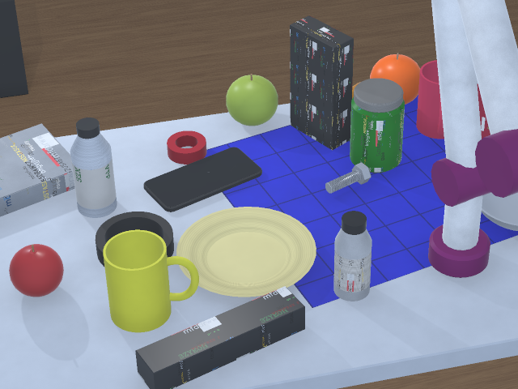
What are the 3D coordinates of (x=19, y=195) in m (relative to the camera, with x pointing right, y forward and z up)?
(-0.322, 1.746, -0.002)

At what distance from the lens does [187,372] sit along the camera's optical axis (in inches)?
58.49

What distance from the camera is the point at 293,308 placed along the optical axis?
153.6 centimetres

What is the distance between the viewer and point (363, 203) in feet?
5.750

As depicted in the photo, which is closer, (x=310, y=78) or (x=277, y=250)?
(x=277, y=250)

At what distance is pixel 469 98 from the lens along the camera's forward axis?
1.514m

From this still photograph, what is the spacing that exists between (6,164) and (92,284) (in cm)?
26.0

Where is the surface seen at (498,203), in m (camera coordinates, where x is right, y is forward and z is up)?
(0.321, 1.741, -0.012)

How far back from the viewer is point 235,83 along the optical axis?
1.880 metres

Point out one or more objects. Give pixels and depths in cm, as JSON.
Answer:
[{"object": "phone", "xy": [202, 179], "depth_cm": 178.9}]

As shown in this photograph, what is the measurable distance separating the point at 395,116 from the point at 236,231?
0.267 m

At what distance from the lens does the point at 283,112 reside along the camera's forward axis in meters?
1.932

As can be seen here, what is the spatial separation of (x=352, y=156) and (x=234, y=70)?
64.35 inches

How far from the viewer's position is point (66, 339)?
155.5 cm

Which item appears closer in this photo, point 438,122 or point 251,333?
point 251,333

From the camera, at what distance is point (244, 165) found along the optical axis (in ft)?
5.946

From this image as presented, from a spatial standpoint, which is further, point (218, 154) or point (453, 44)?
point (218, 154)

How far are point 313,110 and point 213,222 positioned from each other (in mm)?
249
